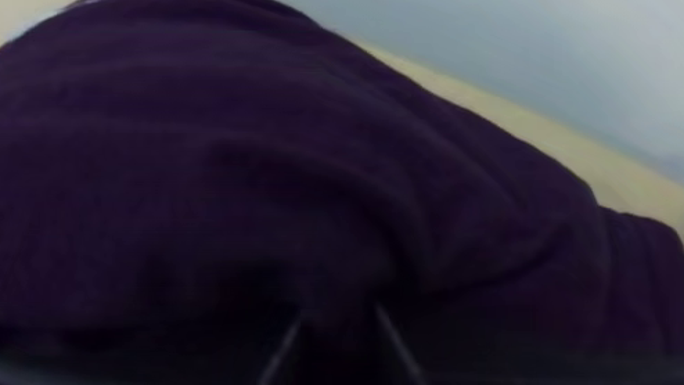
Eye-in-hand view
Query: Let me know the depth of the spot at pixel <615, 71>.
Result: 0.332 metres
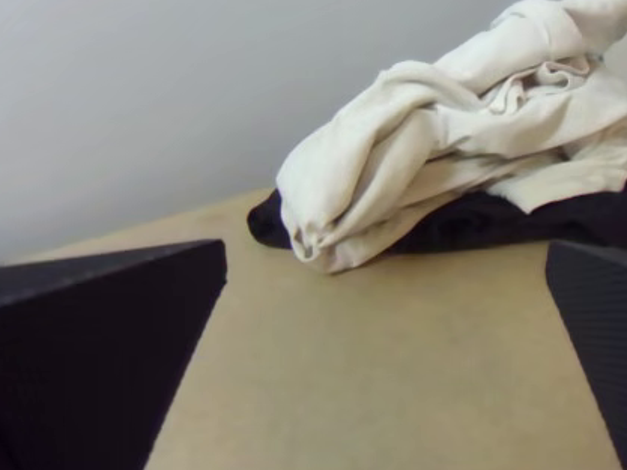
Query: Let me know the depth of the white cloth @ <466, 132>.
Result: 0.297 metres
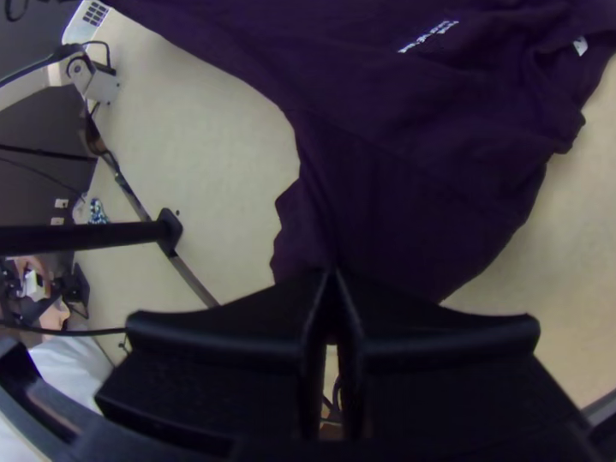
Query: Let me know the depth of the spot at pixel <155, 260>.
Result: 0.386 metres
